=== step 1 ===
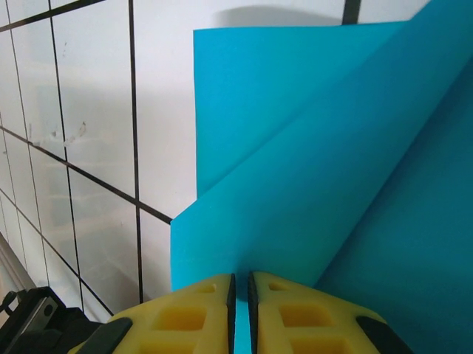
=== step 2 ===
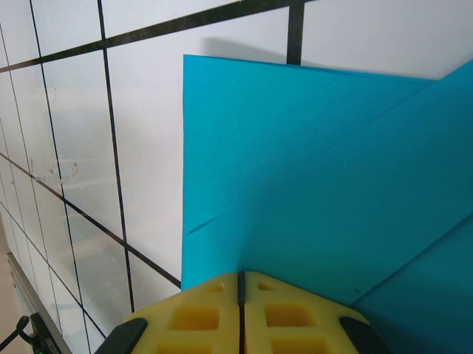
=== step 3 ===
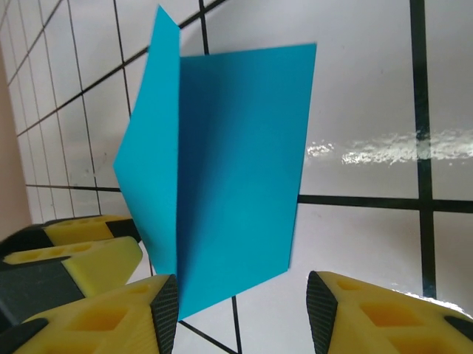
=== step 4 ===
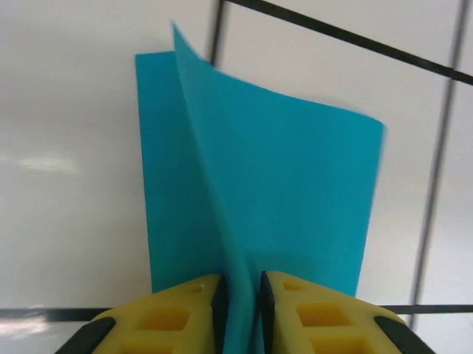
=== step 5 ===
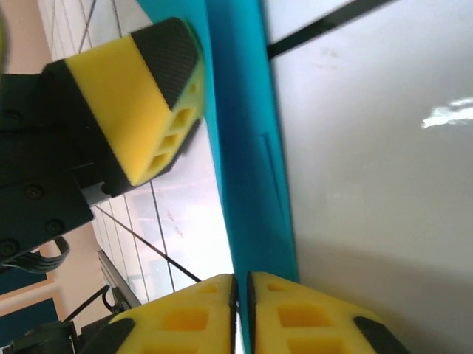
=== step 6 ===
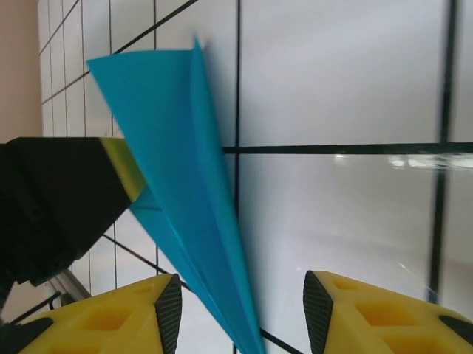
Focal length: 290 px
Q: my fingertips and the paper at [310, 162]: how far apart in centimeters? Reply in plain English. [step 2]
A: The paper at [310, 162] lies roughly 4.9 cm from the fingertips.
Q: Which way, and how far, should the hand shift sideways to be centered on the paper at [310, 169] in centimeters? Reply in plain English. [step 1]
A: I need to move sideways to line up with the paper at [310, 169], and the move is 1.6 cm to the right.
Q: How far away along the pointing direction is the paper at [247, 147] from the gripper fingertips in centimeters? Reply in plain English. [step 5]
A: The along-axis distance from the fingertips to the paper at [247, 147] works out to 2.0 cm.
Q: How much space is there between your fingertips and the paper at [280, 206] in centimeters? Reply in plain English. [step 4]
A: Measured from the fingertips, the paper at [280, 206] is 2.9 cm away.
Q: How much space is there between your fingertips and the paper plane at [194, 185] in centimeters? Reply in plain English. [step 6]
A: The straight-line distance between the gripper tips and the paper plane at [194, 185] is 7.5 cm.
